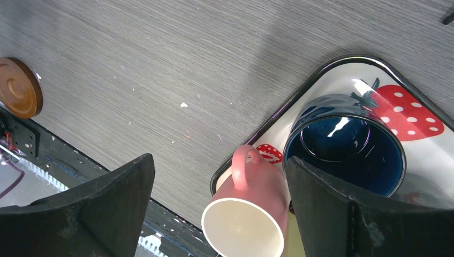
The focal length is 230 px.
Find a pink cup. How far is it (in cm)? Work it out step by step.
Pixel: (244, 212)
Endpoints: (212, 198), (288, 206)
Span in pixels = sqrt((288 - 212)^2 + (206 - 198)^2) = 76 px
True span ≈ 7.8 cm
Depth = focal length * true span / span in pixels = 230 * 7.8 / 76 = 23.6 cm
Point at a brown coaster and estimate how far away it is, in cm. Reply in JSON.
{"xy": [21, 93], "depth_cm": 41.5}
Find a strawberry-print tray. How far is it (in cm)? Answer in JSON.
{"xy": [358, 76], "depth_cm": 22.8}
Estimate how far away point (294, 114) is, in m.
0.264
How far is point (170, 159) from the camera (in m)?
0.360
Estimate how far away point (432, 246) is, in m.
0.049
